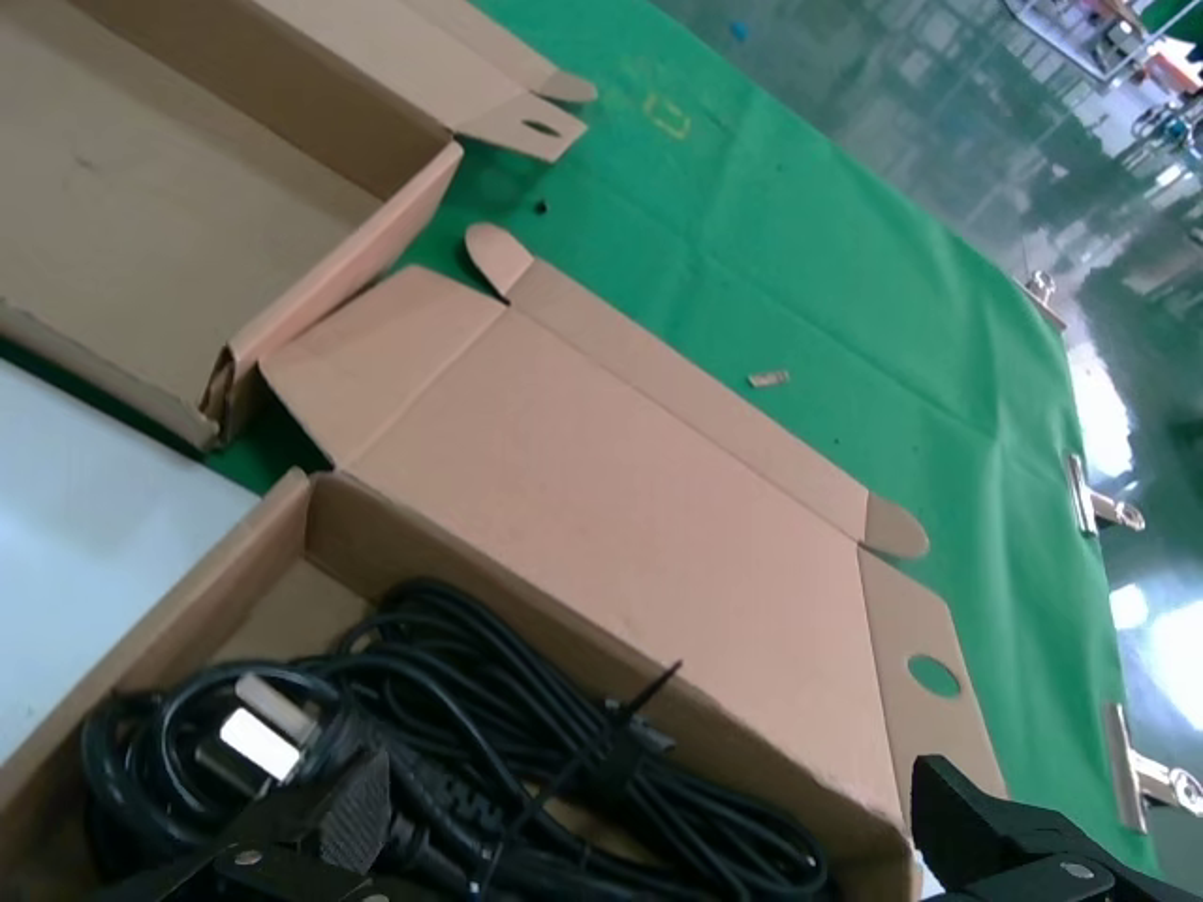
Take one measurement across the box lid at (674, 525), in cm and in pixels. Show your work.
True span ≈ 32.6 cm
Endpoints: (354, 302), (990, 746)
Span in the image = √((990 − 354)² + (746 − 302)²) = 776 px
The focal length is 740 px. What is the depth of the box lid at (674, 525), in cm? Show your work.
Distance = focal length × true span ÷ span in the image = 740 × 32.6 ÷ 776 = 31.1 cm
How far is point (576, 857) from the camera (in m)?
0.23
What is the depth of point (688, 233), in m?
0.50
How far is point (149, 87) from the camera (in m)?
0.34
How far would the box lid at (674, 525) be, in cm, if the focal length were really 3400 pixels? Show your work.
Distance = focal length × true span ÷ span in the image = 3400 × 32.6 ÷ 776 = 142.8 cm
